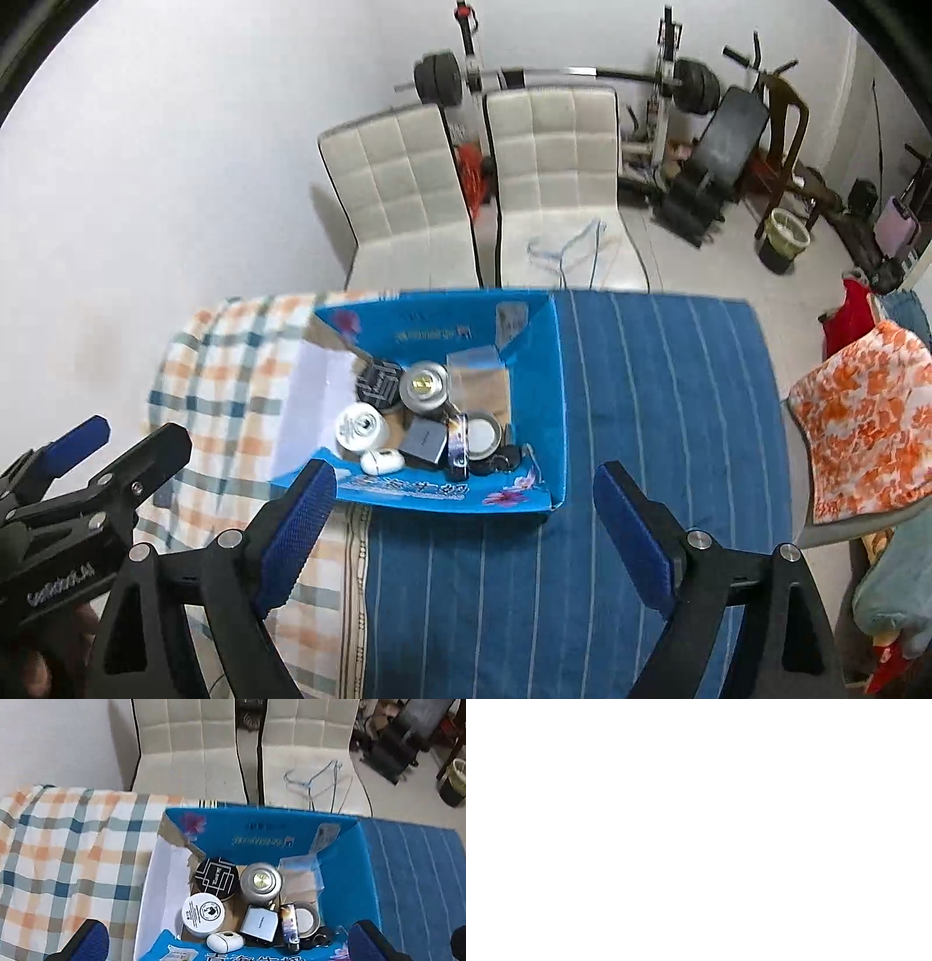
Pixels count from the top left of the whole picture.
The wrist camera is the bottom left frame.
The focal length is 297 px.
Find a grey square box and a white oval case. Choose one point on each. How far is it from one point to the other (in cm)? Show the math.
Grey square box: pixel (261, 922), depth ≈ 44.1 cm
White oval case: pixel (223, 942), depth ≈ 40.8 cm
Difference across the image ≈ 6.0 cm
Depth difference = 44.1 - 40.8 = 3.3 cm
Total distance = sqrt(difference across the image^2 + depth difference^2) = sqrt(6.0^2 + 3.3^2) = 6.8 cm
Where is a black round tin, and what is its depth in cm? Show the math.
Pixel: (218, 877)
Edges: (196, 870), (238, 884)
Size in the image = sqrt((238 - 196)^2 + (884 - 870)^2) = 44 px
Actual size ≈ 7.4 cm
Depth = focal length * actual size / size in the image = 297 * 7.4 / 44 = 50.0 cm
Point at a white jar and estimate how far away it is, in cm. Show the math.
Pixel: (203, 912)
Edges: (184, 903), (221, 926)
Size in the image = sqrt((221 - 184)^2 + (926 - 903)^2) = 44 px
Actual size ≈ 6.6 cm
Depth = focal length * actual size / size in the image = 297 * 6.6 / 44 = 44.5 cm
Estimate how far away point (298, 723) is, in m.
1.087
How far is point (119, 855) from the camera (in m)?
0.531
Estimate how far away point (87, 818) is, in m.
0.571
